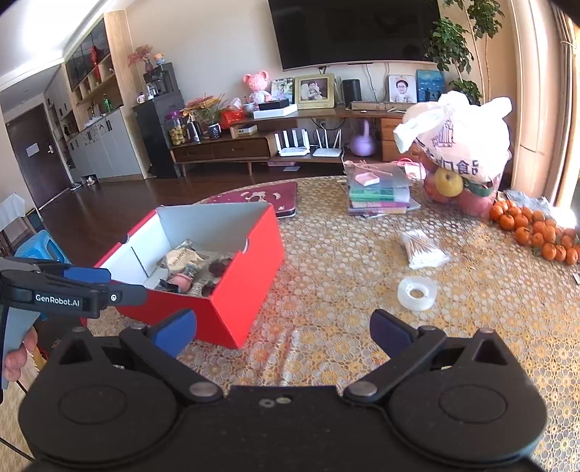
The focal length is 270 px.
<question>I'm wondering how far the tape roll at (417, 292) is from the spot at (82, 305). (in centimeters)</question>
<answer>roughly 40.7 cm</answer>
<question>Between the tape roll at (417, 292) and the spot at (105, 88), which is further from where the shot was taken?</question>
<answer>the spot at (105, 88)</answer>
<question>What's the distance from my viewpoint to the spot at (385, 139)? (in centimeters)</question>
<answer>roughly 150.7 cm</answer>
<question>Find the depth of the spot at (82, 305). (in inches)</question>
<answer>roughly 5.8 in</answer>
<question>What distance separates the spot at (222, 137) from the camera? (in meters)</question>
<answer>roughly 2.145 m</answer>
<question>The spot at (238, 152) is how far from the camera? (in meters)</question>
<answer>roughly 2.108 m</answer>
